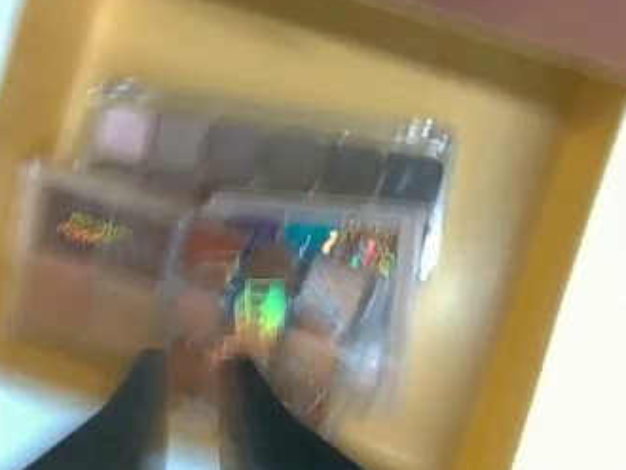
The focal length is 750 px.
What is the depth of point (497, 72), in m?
0.26
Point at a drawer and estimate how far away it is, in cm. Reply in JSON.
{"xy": [124, 2], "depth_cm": 28.3}
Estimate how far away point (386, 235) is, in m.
0.24
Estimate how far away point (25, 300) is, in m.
0.28
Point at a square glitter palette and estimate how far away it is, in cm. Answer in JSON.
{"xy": [93, 235], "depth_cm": 27.0}
